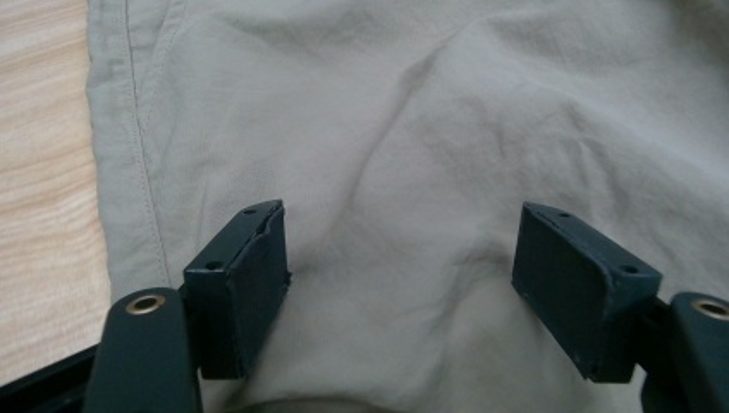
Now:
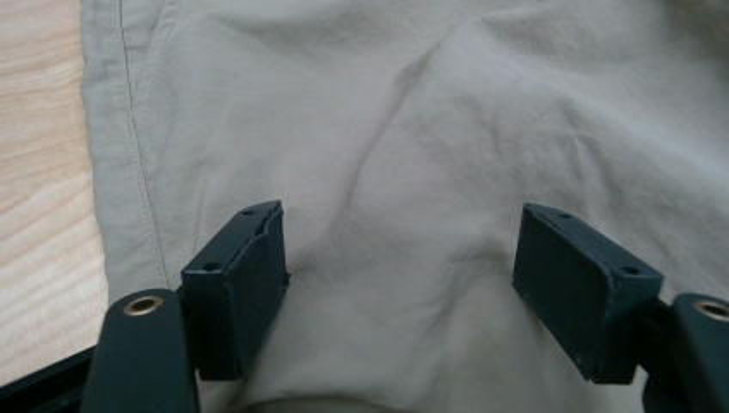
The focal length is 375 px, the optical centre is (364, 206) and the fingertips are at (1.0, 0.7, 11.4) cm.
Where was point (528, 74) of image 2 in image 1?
[684, 242]
